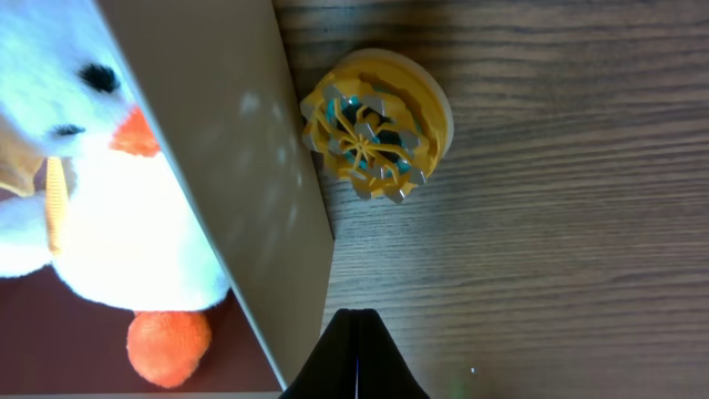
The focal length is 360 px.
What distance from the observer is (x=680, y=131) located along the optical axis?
0.478ft

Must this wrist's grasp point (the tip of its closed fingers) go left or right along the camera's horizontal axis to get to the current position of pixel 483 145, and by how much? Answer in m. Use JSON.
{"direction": "right", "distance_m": 0.058}

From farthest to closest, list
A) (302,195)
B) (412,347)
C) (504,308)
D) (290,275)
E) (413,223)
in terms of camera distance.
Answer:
(412,347)
(504,308)
(413,223)
(302,195)
(290,275)

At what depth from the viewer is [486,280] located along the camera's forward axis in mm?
201

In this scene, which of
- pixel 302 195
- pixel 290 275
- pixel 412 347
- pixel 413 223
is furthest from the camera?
pixel 412 347

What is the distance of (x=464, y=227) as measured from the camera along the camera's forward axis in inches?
7.14

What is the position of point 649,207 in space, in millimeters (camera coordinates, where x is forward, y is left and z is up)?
(167, -140, -5)

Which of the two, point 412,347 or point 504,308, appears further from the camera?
point 412,347

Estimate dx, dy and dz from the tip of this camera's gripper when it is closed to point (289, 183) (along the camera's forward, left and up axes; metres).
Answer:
(0.038, 0.023, 0.040)

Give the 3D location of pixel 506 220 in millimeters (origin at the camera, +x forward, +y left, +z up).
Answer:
(177, -77, -11)

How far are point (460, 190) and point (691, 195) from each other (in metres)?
0.104

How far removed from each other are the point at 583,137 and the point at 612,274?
0.291ft

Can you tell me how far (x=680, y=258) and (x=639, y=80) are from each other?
0.106 meters

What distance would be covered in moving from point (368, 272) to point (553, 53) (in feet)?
0.446

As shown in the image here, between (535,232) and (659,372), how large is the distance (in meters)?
0.160

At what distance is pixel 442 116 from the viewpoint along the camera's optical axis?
117 millimetres

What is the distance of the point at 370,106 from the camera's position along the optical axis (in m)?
0.109

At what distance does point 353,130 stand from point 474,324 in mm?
161

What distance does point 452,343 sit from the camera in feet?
0.770

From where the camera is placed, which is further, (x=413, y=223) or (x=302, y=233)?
(x=413, y=223)

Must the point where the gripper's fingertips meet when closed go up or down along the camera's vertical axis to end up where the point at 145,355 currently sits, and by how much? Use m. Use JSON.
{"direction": "down", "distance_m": 0.025}

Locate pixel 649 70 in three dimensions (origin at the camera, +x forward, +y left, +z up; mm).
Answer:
(134, -112, 48)

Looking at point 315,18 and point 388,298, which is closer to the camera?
point 315,18

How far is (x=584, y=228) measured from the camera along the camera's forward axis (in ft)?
0.578

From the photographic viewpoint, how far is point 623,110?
0.468 ft

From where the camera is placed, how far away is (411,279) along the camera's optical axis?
0.671ft

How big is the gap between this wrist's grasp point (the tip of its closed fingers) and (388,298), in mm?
125
